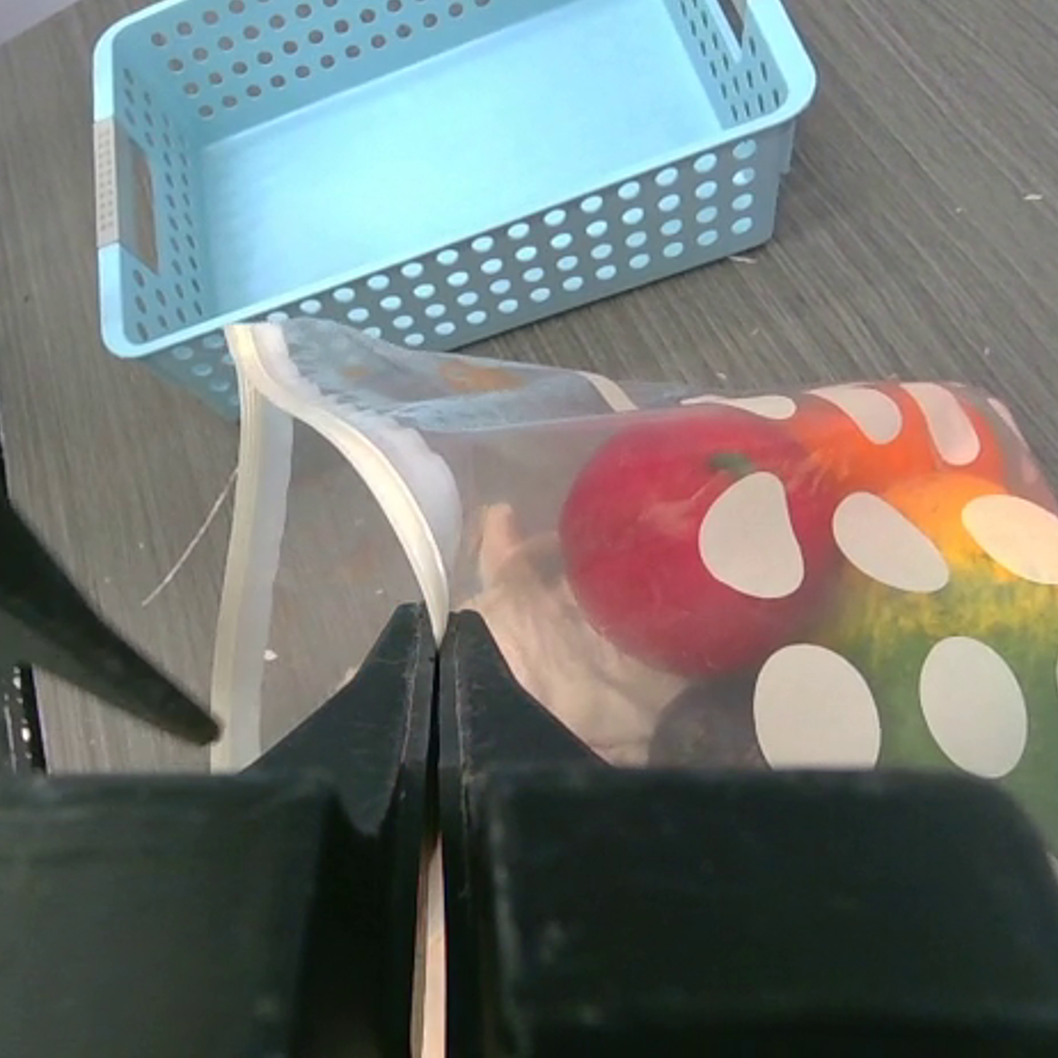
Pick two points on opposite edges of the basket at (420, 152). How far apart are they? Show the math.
True size ~ 29.6 cm
Opposite edges: (98, 234), (791, 23)
Size in the image = sqrt((791 - 98)**2 + (234 - 23)**2) = 724 px
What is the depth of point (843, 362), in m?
0.368
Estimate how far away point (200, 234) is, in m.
0.480
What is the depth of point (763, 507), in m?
0.184
